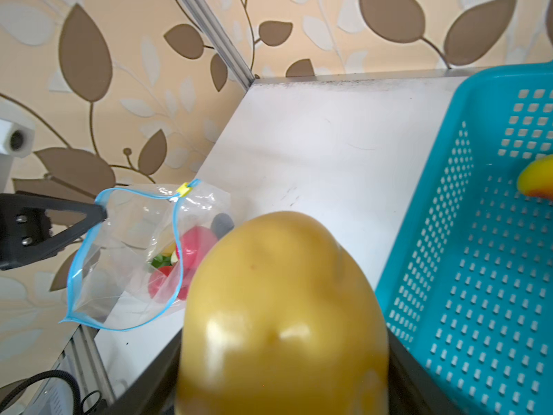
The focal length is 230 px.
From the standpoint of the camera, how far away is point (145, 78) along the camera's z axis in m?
0.533

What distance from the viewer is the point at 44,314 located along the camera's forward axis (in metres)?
0.530

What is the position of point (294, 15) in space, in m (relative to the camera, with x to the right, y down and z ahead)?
(0.037, -0.357, 0.452)

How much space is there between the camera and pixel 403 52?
0.399 m

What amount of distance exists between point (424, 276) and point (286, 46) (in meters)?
0.528

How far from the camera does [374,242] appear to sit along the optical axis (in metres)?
0.314

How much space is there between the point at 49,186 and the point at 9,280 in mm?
187

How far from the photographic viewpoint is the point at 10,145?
24.6cm

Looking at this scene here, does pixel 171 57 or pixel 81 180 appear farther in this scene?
pixel 171 57

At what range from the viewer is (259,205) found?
17.71 inches

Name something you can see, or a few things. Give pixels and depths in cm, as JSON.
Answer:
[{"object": "yellow slider", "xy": [183, 188], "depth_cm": 24.2}, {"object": "turquoise basket", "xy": [518, 287], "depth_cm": 22.3}]

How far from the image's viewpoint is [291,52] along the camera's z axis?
536mm

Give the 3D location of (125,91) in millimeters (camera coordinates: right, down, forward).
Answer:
(-328, -238, 513)

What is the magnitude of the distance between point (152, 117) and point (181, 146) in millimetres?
95

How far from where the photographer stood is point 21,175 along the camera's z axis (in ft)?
1.443

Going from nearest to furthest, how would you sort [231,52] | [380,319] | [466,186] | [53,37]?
1. [380,319]
2. [466,186]
3. [53,37]
4. [231,52]

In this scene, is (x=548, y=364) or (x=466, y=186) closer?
(x=548, y=364)

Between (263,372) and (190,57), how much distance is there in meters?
0.696
